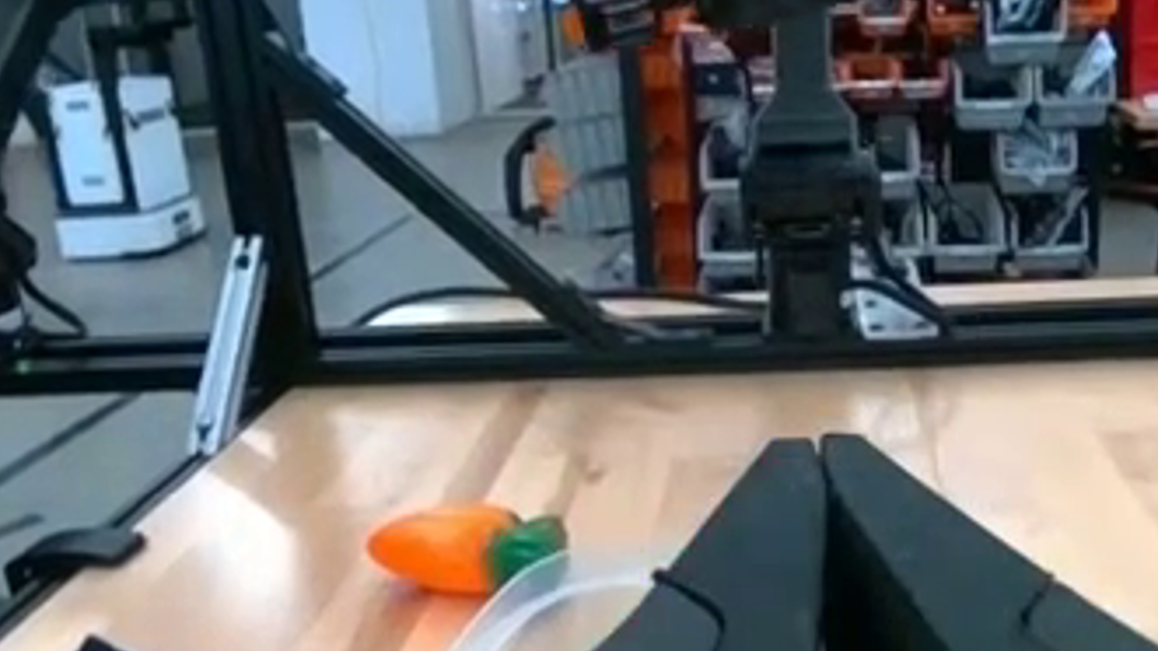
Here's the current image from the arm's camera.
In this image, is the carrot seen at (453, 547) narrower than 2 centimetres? nope
